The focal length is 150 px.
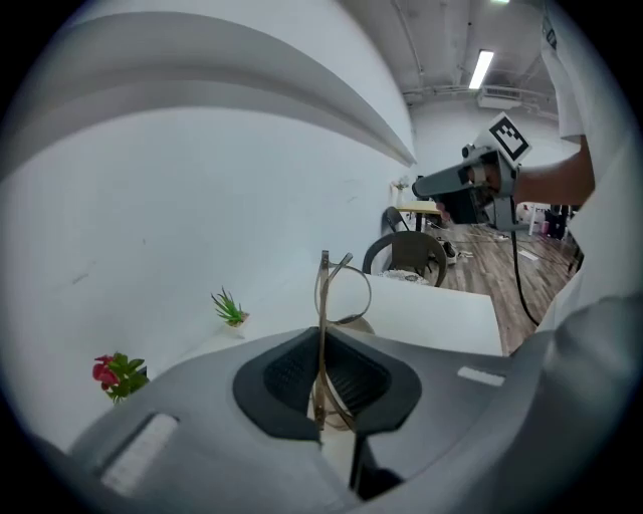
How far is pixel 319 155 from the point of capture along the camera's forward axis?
1.985ft

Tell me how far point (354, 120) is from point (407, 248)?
972mm

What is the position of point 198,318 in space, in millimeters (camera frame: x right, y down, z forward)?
(-319, 169, 313)

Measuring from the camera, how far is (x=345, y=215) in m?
0.82

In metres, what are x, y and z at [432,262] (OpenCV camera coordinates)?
(1.399, 0.108, 1.657)

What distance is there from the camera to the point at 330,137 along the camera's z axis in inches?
25.44

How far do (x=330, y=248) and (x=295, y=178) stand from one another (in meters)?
0.36

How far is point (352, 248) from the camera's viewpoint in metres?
0.94

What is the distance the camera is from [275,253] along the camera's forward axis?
1.624 ft

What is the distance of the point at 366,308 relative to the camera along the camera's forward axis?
0.34m

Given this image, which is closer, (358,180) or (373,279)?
(373,279)

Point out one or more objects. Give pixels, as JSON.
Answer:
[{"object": "glasses", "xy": [344, 291]}]

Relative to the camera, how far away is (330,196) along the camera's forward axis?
0.70m

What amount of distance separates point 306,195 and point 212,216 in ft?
1.17

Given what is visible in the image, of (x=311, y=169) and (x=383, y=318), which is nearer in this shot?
(x=383, y=318)

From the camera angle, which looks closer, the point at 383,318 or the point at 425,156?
the point at 383,318

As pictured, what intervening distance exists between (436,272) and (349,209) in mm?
1396

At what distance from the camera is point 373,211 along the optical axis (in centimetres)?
117.2
